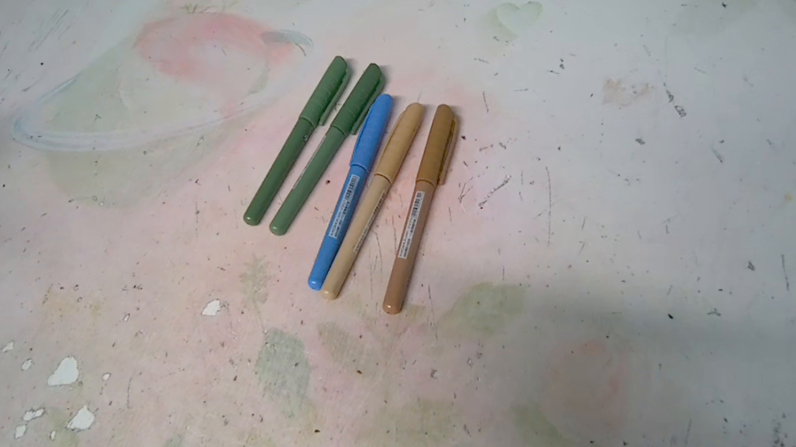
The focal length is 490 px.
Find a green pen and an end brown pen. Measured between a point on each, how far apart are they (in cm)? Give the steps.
Green pen: pixel (349, 117), depth ≈ 34.1 cm
End brown pen: pixel (440, 141), depth ≈ 31.5 cm
Offset in the image plane ≈ 6.6 cm
Depth offset = 34.1 - 31.5 = 2.6 cm
Total distance = √(offset in the image plane² + depth offset²) = √(6.6² + 2.6²) = 7.1 cm
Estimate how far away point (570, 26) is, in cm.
34.8
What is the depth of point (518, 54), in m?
0.35
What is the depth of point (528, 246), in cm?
28.1
